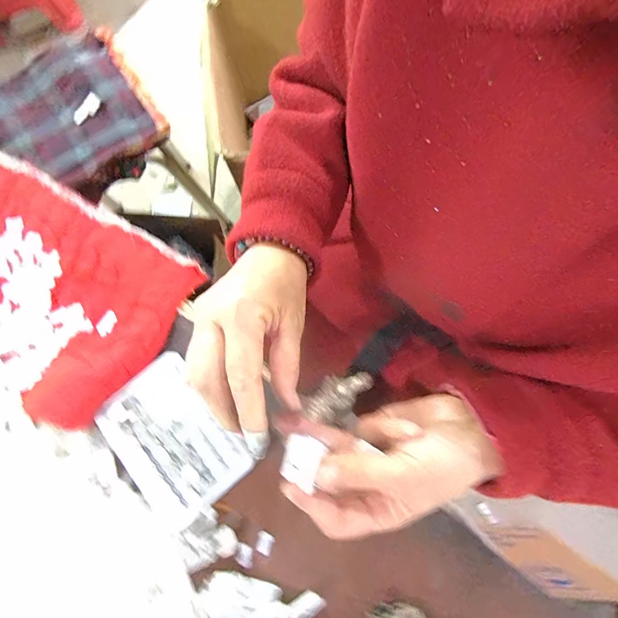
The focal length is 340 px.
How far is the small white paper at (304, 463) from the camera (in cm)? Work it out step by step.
Edge pixels: (310, 436), (293, 484)
Real span ≈ 3.1 cm
Span in the image = √((310 − 293)² + (484 − 436)²) = 51 px
Distance from the camera = focal length × real span / span in the image = 340 × 3.1 / 51 = 20.7 cm
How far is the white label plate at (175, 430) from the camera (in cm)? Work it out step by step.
Edge pixels: (129, 382), (217, 501)
Real span ≈ 13.8 cm
Span in the image = √((217 − 129)² + (501 − 382)²) = 148 px
Distance from the camera = focal length × real span / span in the image = 340 × 13.8 / 148 = 31.7 cm
